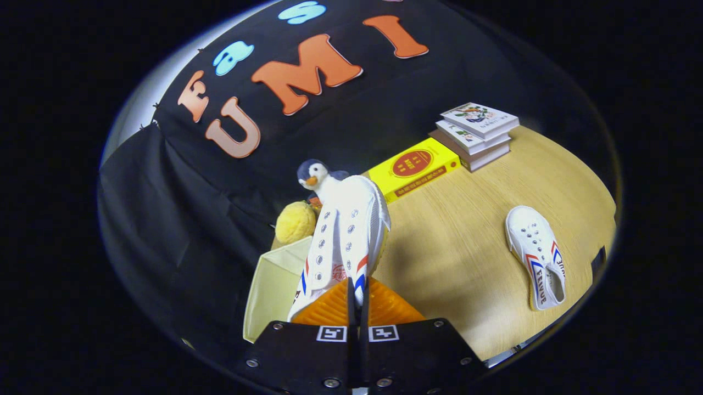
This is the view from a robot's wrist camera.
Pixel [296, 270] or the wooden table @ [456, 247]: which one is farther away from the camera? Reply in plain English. Out of pixel [296, 270] and the wooden table @ [456, 247], the one further from the camera is pixel [296, 270].
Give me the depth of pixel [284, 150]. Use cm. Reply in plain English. From where the picture was taken, pixel [284, 150] is about 76.1 centimeters away.
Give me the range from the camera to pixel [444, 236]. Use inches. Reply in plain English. From the viewpoint of this photo, pixel [444, 236] is 13.6 inches away.
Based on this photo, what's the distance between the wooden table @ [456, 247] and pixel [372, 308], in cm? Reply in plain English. Measured in 3D, the distance from the wooden table @ [456, 247] to pixel [372, 308] is 28.9 centimeters.
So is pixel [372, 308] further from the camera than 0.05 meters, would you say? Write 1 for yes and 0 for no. 1
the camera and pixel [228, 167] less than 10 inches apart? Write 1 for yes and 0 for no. 0
